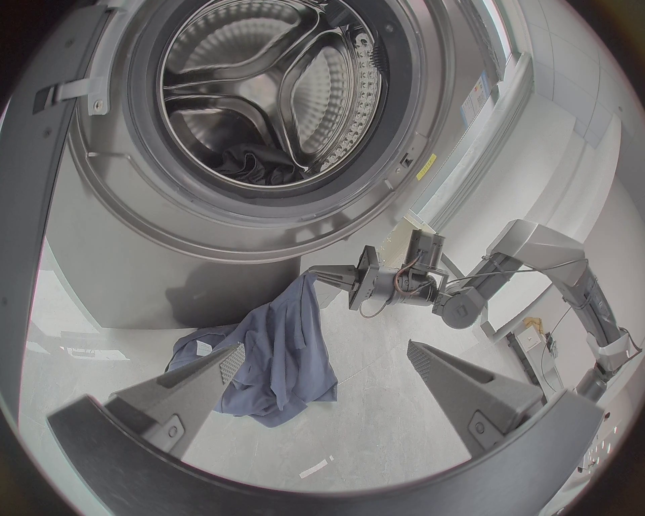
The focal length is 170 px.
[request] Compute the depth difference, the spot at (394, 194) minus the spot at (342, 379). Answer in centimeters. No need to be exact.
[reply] -12
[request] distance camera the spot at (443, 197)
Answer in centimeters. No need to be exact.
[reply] 147
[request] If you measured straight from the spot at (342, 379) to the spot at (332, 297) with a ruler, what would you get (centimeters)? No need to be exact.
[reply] 23
